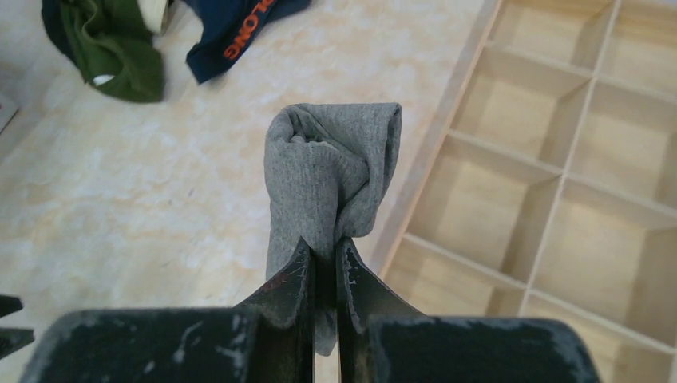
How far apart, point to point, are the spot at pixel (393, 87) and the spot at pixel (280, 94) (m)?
0.133 m.
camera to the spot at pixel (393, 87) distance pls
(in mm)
401 mm.
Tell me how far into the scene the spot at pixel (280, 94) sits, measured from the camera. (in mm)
412 mm.
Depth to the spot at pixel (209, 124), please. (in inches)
16.1 in.
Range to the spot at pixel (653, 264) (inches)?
12.0 in.
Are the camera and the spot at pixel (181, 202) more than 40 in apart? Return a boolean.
False
